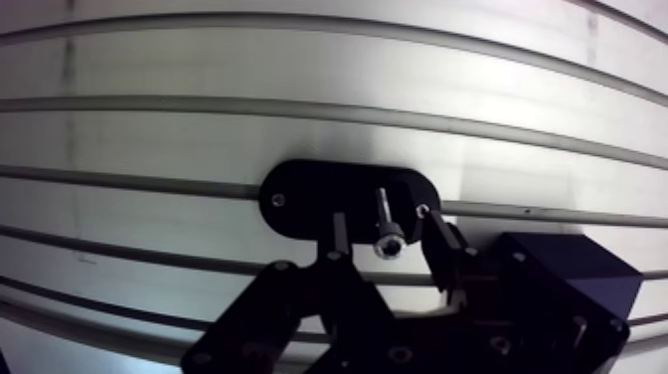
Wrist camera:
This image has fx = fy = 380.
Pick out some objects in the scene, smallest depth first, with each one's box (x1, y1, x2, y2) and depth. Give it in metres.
- dark blue box: [494, 233, 643, 320], 0.170 m
- black oval plate: [259, 160, 440, 244], 0.212 m

